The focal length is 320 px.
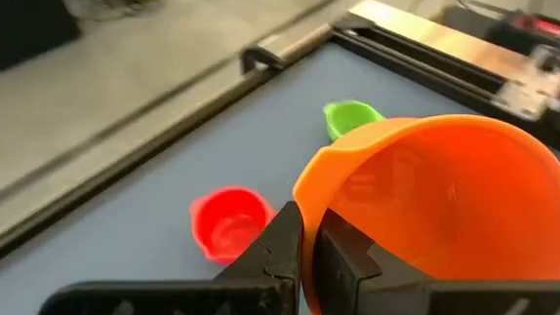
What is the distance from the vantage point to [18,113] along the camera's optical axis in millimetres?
1744

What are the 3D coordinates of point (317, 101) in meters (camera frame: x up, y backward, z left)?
(0.082, -0.466, -0.055)

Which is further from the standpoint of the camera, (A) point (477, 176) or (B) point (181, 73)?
(B) point (181, 73)

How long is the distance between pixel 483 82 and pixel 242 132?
0.358 meters

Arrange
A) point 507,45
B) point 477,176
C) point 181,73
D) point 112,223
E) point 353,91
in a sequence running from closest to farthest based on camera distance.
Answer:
point 477,176 → point 112,223 → point 353,91 → point 507,45 → point 181,73

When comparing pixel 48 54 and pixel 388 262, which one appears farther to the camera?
pixel 48 54

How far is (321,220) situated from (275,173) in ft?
0.999

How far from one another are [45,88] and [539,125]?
2310 millimetres

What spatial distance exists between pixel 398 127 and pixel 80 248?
14.70 inches

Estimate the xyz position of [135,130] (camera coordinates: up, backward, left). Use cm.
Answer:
(14.2, -162.8, 75.3)

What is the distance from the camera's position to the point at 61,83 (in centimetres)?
189.7

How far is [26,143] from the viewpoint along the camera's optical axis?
5.253 feet

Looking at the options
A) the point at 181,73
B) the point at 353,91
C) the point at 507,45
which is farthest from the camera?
the point at 181,73

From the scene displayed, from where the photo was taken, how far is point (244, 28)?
217.6 cm

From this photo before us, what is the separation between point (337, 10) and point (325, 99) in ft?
6.769

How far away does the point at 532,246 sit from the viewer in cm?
11.0

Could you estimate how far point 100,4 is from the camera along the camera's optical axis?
8.159 ft

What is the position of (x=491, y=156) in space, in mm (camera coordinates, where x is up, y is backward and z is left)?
(0, -110, -73)

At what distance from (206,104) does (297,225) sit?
0.393 metres

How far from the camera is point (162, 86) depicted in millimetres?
1838

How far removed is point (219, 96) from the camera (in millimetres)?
461

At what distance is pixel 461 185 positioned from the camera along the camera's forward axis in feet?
0.401

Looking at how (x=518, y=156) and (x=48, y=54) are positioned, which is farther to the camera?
(x=48, y=54)
